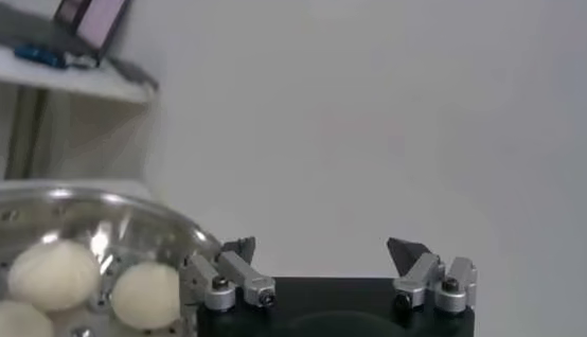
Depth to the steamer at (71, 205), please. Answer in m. 0.41 m
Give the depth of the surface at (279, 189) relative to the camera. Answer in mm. 678 mm
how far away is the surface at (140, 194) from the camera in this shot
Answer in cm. 88 cm
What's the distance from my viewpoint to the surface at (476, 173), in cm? 44 cm
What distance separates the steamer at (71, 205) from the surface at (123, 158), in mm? 679 mm
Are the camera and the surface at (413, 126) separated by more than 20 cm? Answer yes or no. Yes
